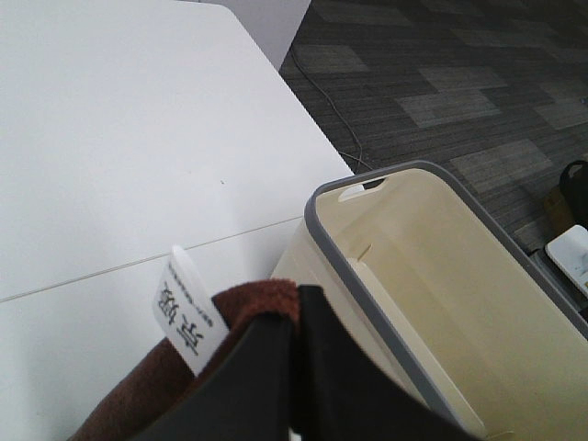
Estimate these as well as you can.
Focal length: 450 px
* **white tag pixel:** (183, 313)
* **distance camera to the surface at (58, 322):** 0.494 m
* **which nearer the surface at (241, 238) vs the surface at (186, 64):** the surface at (241, 238)
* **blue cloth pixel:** not visible
